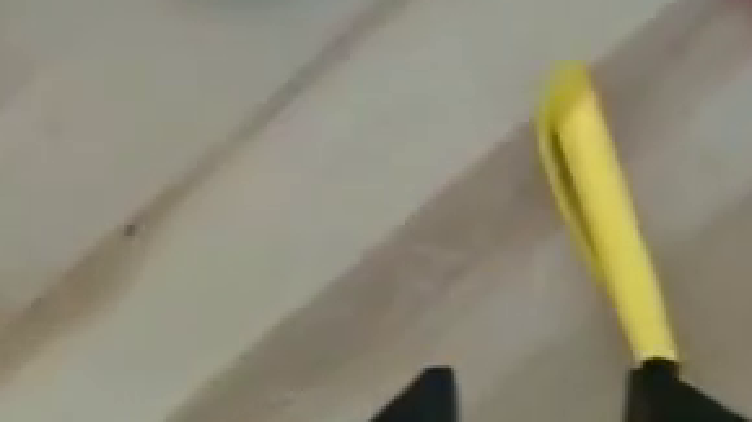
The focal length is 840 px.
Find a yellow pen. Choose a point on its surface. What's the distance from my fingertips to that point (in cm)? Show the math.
Where the fingertips would meet: pixel (530, 392), depth ≈ 11.0 cm
Yellow pen: pixel (605, 236), depth ≈ 19.2 cm
Forward = object depth − fingertip depth = 19.2 − 11.0 = 8.2 cm
Right of the fingertips ≈ 2.5 cm
Down from the fingertips ≈ -2.1 cm
Distance = √(forward² + right² + down²) = √(8.2² + 2.5² + (-2.1)²) = 8.8 cm
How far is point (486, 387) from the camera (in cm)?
20.6
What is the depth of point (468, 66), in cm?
20.4
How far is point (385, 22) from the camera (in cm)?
20.8
